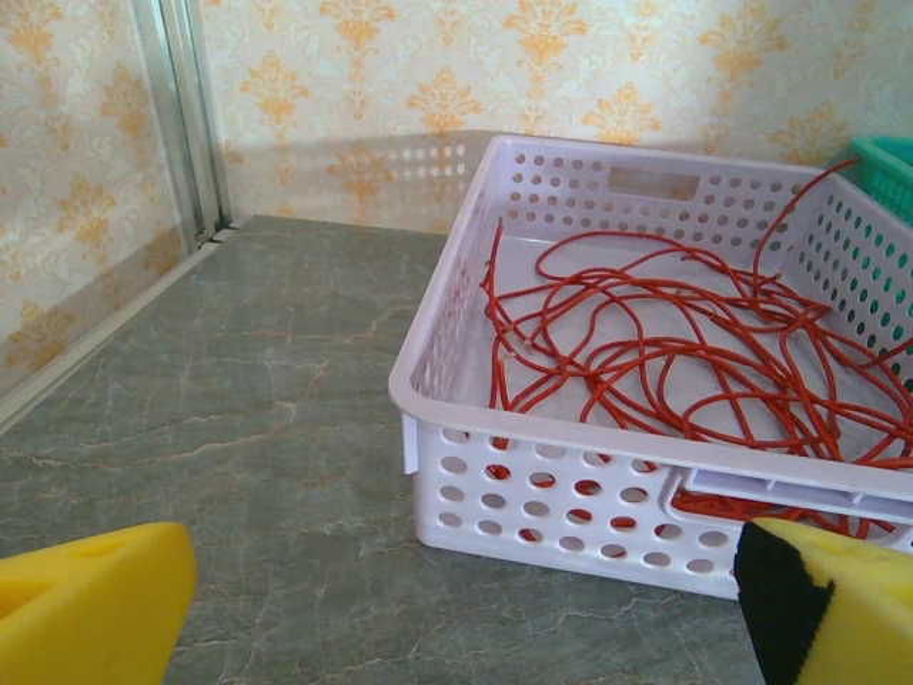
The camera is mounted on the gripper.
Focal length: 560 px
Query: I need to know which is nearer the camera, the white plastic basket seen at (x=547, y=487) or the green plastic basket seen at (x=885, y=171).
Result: the white plastic basket
